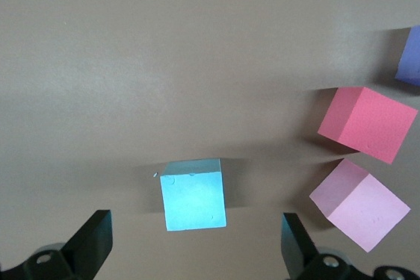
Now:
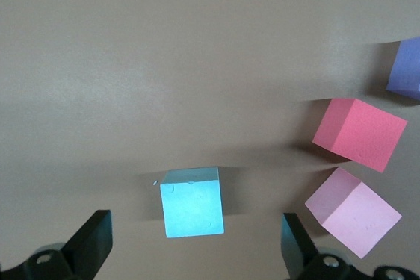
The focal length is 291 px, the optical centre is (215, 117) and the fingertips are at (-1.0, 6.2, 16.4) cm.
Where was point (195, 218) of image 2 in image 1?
[196, 210]
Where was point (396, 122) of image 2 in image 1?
[406, 112]
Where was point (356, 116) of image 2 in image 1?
[364, 105]
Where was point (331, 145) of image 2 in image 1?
[338, 136]
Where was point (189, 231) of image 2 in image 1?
[190, 224]
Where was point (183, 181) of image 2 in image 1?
[184, 172]
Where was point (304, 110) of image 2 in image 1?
[309, 99]
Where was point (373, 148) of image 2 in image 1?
[381, 138]
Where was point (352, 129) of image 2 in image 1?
[360, 119]
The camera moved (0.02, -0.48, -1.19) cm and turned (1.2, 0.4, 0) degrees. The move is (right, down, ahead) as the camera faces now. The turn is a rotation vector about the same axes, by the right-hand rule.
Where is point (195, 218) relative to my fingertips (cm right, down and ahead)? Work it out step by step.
Same point in image 1: (196, 210)
Lens distortion: small
Corrected for the turn = (196, 210) rotated by (-1.2, -0.4, 0) degrees = (194, 217)
Parallax in x = 194 - 195 = -1 px, too small to triangulate
Depth ~ 30.4 cm
Right of the camera = (x - centre x) * depth / focal length = (195 - 215) * 30.4 / 291 = -2.1 cm
Down from the camera = (y - centre y) * depth / focal length = (218 - 117) * 30.4 / 291 = 10.6 cm
Offset = (right, down, depth) - fingertips = (-2.1, 10.6, 30.4) - (-1.0, 6.2, 16.4) = (-1.1, 4.4, 14.0) cm
Is that point where the fingertips would close? no
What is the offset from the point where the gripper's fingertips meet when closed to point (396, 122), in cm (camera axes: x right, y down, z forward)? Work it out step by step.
Same point in image 1: (406, 112)
Lens distortion: small
Corrected for the turn = (406, 112) rotated by (-1.2, -0.4, 0) degrees = (403, 118)
Parallax in x = 403 - 396 = 7 px, too small to triangulate
Depth ~ 29.4 cm
Right of the camera ~ 18.5 cm
Down from the camera ~ 0.5 cm
Offset = (right, down, depth) - fingertips = (18.5, 0.5, 29.4) - (-1.0, 6.2, 16.4) = (19.5, -5.7, 13.0) cm
Is that point where the fingertips would close? no
